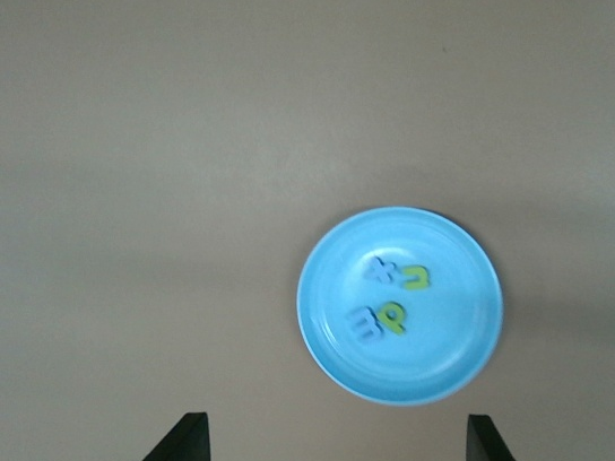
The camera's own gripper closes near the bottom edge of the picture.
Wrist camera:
In the wrist camera image, what side-to-side and up-down translation aligns the tool tip with the blue plate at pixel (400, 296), in inches? -> Correction is 1.8 inches to the right and 0.6 inches up.
What's the depth of the blue plate in this frame, in inches? -> Estimated at 17.5 inches.
